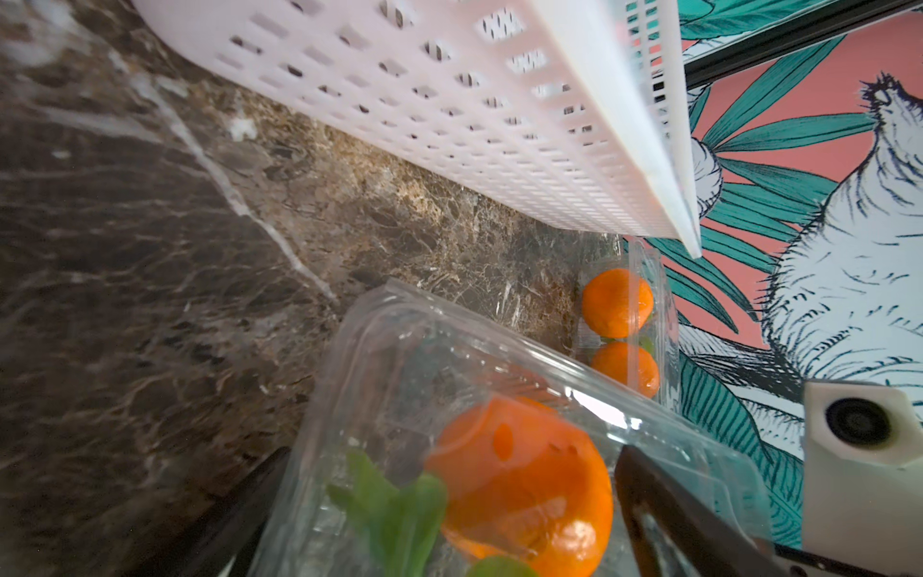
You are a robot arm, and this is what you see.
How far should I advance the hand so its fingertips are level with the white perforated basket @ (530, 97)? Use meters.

0.023 m

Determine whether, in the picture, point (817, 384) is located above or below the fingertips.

above

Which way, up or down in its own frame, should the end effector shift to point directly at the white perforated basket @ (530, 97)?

up

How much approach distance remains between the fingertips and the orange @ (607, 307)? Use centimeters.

19.5 cm

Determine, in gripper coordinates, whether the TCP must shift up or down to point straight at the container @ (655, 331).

down

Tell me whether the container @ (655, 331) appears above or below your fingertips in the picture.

above

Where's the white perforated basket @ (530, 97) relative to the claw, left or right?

right

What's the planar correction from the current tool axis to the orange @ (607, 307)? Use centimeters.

right: 14.4 cm; down: 6.9 cm

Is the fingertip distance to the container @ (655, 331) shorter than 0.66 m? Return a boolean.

true

